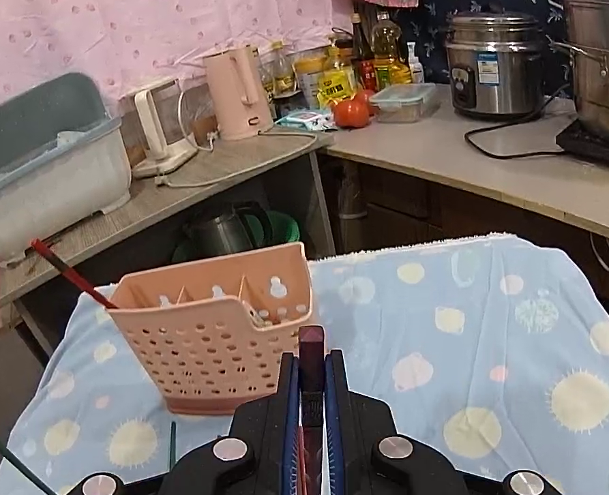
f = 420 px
please estimate depth for the spot at pixel [312, 211]
1102 mm
Who's closer to the camera, the spot at pixel [501, 292] or the spot at pixel [224, 491]?
the spot at pixel [224, 491]
Of the two, the spot at pixel [495, 341] and the spot at pixel [334, 238], which one is farther back?
the spot at pixel [334, 238]
Depth of the spot at pixel [20, 224] from the viewer?
709 mm
Please tell me the depth of the spot at pixel [209, 24] as seen from the camera.
1058 mm
